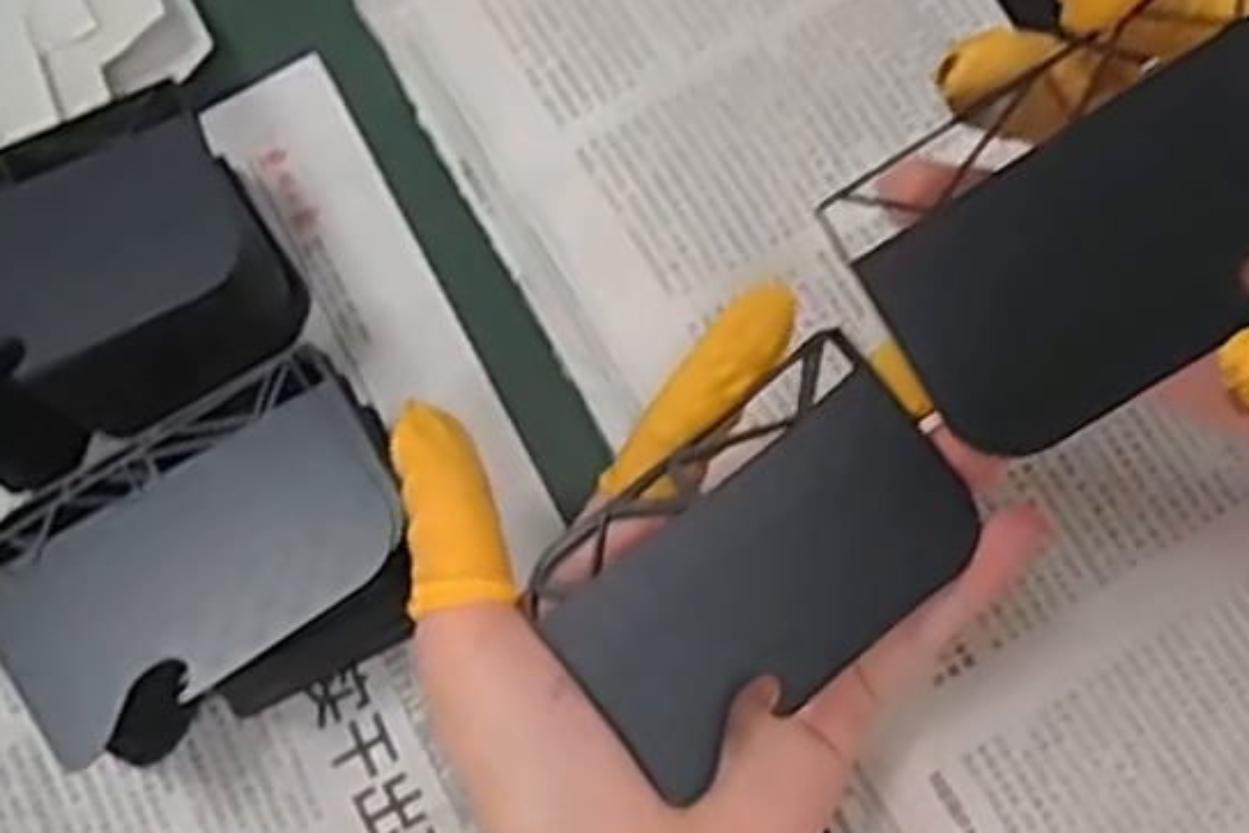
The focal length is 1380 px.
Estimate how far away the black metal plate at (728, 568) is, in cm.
27.3
